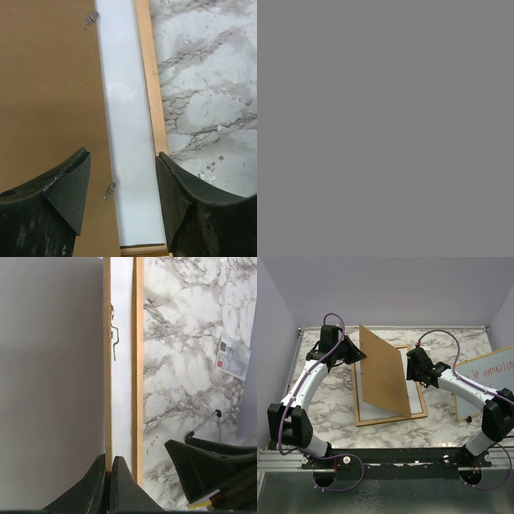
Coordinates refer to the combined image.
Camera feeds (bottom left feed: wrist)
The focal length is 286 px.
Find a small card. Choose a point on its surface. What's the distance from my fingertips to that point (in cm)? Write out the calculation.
Where the fingertips would meet: pixel (111, 462), depth ≈ 14.9 cm
Small card: pixel (232, 357), depth ≈ 69.9 cm
Forward = object depth − fingertip depth = 69.9 − 14.9 = 55.0 cm
Right of the fingertips ≈ 27.2 cm
Down from the fingertips ≈ -18.8 cm
Total distance = √(forward² + right² + down²) = √(55.0² + 27.2² + (-18.8)²) = 64.2 cm
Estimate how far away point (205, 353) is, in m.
0.612
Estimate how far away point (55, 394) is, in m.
0.364
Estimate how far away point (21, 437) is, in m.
0.342
